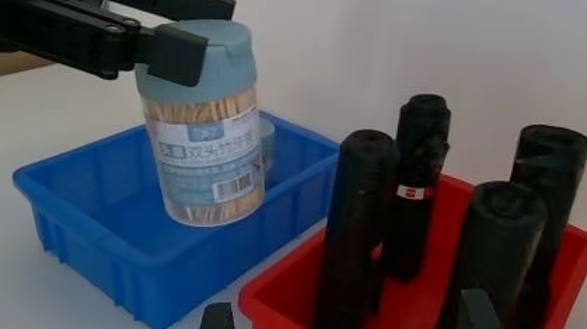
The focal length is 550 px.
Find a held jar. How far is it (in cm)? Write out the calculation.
Position in the image: (205, 154)
Edges: (185, 21), (231, 223)
Size in pixels = √((231 - 185)² + (223 - 21)²) = 207 px
Real size ≈ 8.9 cm
Distance from the camera = focal length × real size / size in pixels = 550 × 8.9 / 207 = 23.6 cm
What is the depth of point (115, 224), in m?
0.506
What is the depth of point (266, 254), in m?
0.483
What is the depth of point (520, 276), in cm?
30.1
